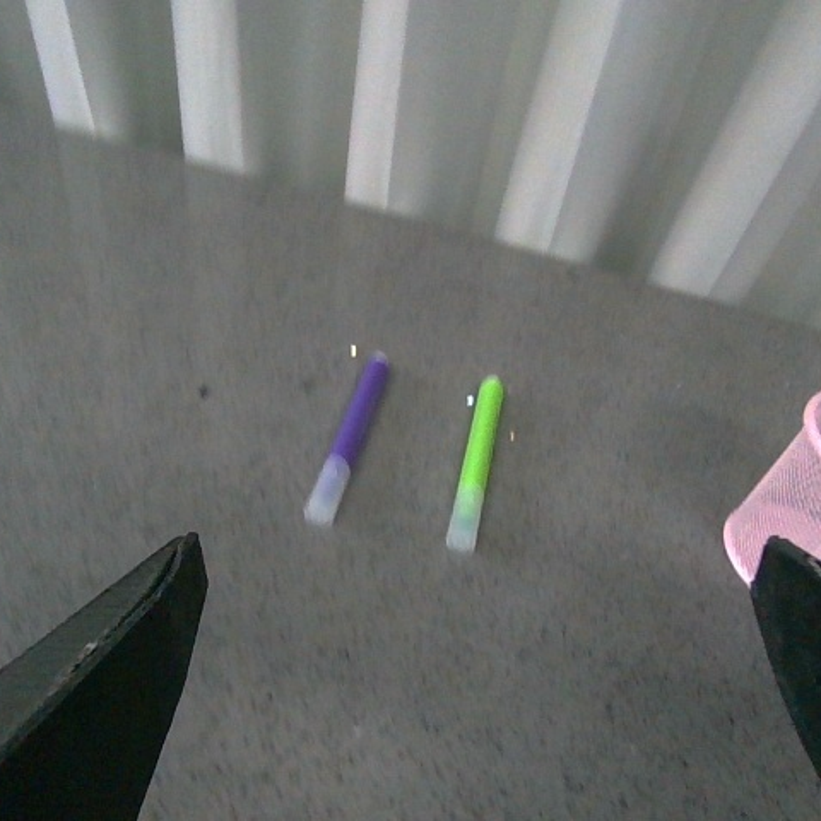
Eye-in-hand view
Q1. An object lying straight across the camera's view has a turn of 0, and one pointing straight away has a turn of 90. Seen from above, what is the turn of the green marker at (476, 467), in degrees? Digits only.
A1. 78

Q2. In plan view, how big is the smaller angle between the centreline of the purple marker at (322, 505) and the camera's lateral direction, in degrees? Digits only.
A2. 77

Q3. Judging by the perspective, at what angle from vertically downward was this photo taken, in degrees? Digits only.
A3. 48

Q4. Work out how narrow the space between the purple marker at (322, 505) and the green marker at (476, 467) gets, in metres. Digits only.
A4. 0.058

